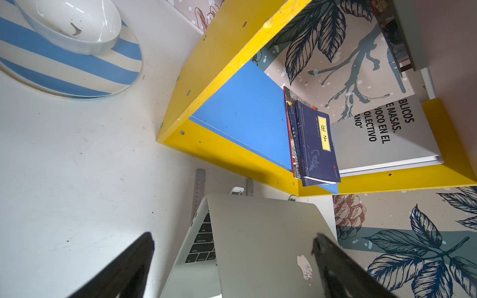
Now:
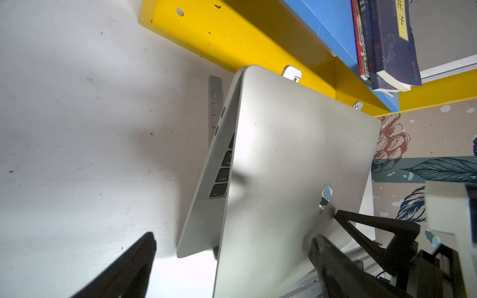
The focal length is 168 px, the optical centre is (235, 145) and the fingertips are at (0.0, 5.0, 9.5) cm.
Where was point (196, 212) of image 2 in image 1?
[175, 274]
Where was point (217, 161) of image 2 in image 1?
[191, 240]
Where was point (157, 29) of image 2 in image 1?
[166, 143]
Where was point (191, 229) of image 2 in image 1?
[170, 286]
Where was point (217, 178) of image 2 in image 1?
[190, 250]
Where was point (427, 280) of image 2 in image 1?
out of view
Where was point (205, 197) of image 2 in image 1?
[181, 263]
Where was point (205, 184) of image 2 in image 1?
[183, 254]
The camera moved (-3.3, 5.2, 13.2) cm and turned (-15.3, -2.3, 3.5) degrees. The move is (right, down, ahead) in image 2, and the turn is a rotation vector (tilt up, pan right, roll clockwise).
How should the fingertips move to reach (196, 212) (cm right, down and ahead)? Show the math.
In image 1: (175, 274)
Lens distortion: small
Without the rotation = (175, 274) rotated by (15.3, 2.3, -3.5) degrees = (196, 215)
Parallax in y = 215 − 212 = 3 px, too small to triangulate
Depth ≈ 17.4 cm
Right of the camera ≈ -4.0 cm
Down from the camera ≈ 6.6 cm
From the fingertips = (right, down, depth) − fingertips = (-4.0, 6.6, 17.4) − (0.0, 5.0, 9.5) = (-4.0, 1.6, 7.9) cm
Would the fingertips close on that exact spot? no
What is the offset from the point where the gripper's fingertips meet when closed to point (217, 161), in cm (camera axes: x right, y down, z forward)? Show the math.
In image 1: (191, 240)
Lens distortion: small, but non-square pixels can throw off triangulation
Depth ≈ 14.7 cm
Right of the camera = (x − centre x) × depth / focal length = (217 − 235) × 14.7 / 168 = -1.6 cm
Down from the camera = (y − centre y) × depth / focal length = (161 − 145) × 14.7 / 168 = 1.4 cm
From the fingertips = (right, down, depth) − fingertips = (-1.6, 1.4, 14.7) − (0.0, 5.0, 9.5) = (-1.6, -3.6, 5.2) cm
Would the fingertips close on that exact spot? no
